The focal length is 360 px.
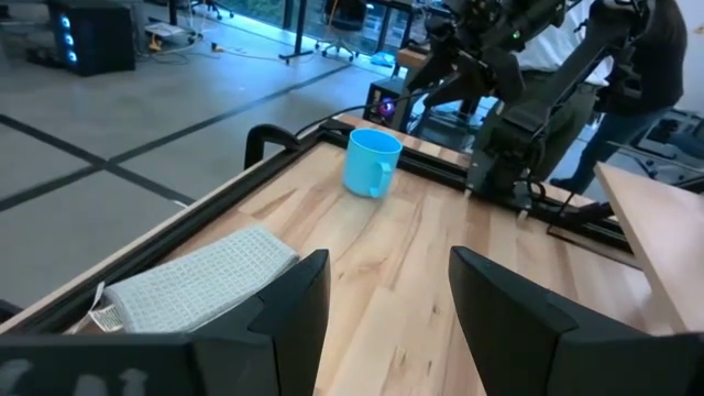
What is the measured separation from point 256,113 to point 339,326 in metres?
2.771

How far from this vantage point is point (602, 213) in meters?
0.624

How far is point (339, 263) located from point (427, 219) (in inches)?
7.68

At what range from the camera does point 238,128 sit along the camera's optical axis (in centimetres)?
261.8

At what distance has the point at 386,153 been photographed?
536 millimetres

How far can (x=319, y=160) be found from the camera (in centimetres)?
66.7

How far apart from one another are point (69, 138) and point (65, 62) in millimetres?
1195

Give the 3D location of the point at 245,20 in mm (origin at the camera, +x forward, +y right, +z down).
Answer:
(5143, -1598, -2637)

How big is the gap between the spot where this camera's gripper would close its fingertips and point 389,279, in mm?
347

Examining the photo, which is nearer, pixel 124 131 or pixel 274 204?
pixel 274 204

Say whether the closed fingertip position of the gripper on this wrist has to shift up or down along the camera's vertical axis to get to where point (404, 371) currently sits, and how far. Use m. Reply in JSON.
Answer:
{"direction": "down", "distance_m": 0.146}

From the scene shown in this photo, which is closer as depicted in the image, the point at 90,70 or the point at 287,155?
the point at 287,155

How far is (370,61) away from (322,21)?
81.8 cm

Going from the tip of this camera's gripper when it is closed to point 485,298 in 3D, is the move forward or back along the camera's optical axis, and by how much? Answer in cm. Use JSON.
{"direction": "back", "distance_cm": 2.7}

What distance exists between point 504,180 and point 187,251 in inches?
21.10

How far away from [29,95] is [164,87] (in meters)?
0.871

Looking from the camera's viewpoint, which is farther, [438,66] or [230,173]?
[230,173]

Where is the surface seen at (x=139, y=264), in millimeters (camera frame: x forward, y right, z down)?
(364, -223, 65)

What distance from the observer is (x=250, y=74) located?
12.111 feet

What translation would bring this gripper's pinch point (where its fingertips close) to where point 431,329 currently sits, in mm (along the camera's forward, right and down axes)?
(286, 75, 123)

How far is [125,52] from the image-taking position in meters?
2.976

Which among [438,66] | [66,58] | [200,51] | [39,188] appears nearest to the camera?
[438,66]

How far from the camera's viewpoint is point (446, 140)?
9.412 feet

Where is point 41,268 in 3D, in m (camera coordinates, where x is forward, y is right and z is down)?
(1.306, -1.166, 0.249)

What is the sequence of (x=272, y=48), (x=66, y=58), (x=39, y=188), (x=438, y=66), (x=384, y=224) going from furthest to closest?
(x=272, y=48)
(x=66, y=58)
(x=39, y=188)
(x=384, y=224)
(x=438, y=66)

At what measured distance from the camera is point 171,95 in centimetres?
284.5

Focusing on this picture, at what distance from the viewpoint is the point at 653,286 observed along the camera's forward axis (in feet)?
1.014
